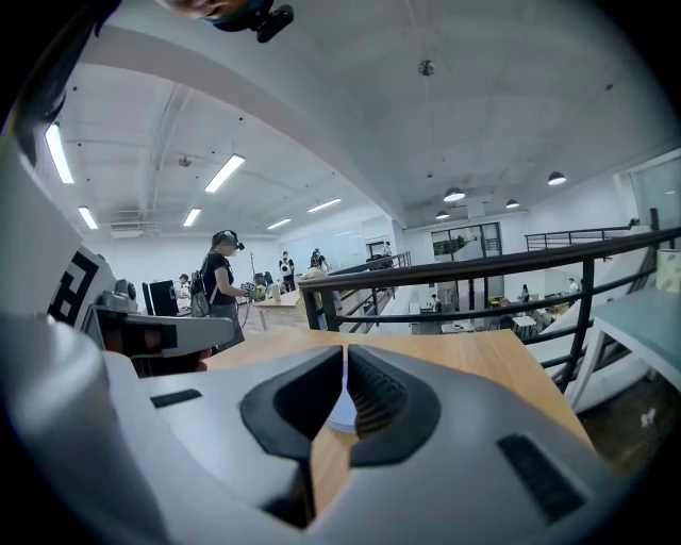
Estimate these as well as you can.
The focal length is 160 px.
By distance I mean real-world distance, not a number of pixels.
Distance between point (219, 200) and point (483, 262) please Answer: 19.5 ft
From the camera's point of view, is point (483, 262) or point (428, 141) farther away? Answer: Point (428, 141)
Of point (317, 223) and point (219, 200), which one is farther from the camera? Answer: Point (317, 223)
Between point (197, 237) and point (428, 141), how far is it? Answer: 25.1 ft
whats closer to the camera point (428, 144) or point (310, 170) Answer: Point (428, 144)
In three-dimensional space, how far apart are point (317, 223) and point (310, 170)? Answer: 6.9 ft
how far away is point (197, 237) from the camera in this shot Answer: 15.1 ft
